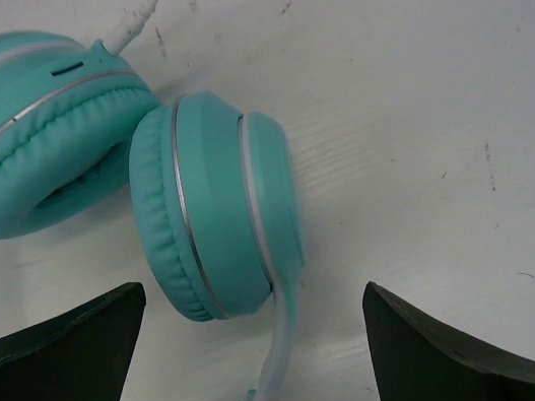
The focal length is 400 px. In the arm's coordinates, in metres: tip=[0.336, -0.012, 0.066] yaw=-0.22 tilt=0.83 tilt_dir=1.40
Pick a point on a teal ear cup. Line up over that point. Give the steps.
Teal ear cup: pixel (44, 111)
Going straight down, the gripper lands at: (252, 293)
Offset right in the picture: about -0.064 m
Offset up in the picture: about 0.061 m
Picture right, in the arm's axes = (cos(yaw), sin(yaw)) = (cos(-0.22), sin(-0.22)) = (0.976, -0.218)
Picture up, in the arm's axes = (-sin(yaw), cos(yaw)) = (0.218, 0.976)
Move = offset right * picture right + offset up * picture up = -0.064 * (0.976, -0.218) + 0.061 * (0.218, 0.976) = (-0.049, 0.073) m
New position = tip + move = (0.336, -0.012) + (-0.049, 0.073) = (0.287, 0.061) m
Length of the move = sqrt((-0.049)^2 + 0.073^2) = 0.088 m
Lined up to begin with (within 0.02 m)? 0.088 >= 0.02, so no
